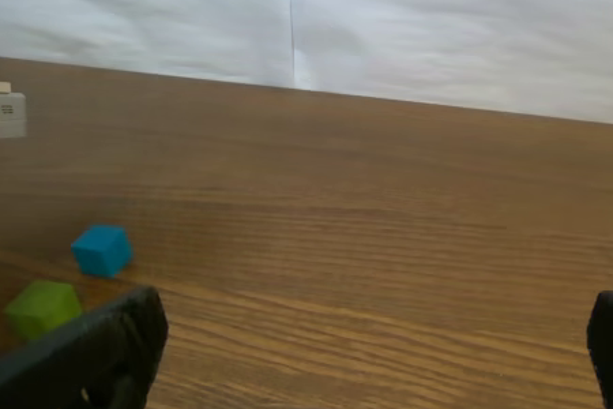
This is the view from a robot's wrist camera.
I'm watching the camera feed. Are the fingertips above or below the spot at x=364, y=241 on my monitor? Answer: below
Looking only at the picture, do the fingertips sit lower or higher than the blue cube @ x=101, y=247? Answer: lower
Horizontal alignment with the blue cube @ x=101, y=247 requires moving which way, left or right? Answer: left
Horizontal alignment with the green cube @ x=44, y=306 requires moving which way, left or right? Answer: left
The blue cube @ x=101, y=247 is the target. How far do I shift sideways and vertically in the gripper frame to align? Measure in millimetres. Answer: left by 202 millimetres and down by 125 millimetres
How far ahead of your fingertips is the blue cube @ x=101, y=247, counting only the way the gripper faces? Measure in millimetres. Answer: about 182 millimetres
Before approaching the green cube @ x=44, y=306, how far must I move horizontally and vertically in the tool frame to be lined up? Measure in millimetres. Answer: left by 205 millimetres and down by 126 millimetres
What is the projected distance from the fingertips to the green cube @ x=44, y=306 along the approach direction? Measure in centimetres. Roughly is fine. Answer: about 12 centimetres
